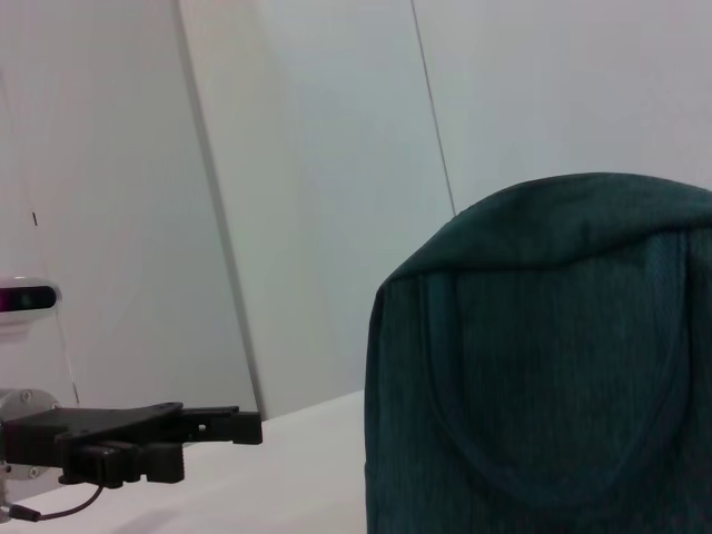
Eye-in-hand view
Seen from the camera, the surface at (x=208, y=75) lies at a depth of 1159 millimetres.
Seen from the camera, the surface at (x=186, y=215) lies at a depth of 1239 millimetres.
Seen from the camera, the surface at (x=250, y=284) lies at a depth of 1226 millimetres.
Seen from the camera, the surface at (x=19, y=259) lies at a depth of 1106 millimetres.
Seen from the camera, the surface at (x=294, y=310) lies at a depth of 1120 millimetres.
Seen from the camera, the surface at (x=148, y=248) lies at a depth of 1201 millimetres.
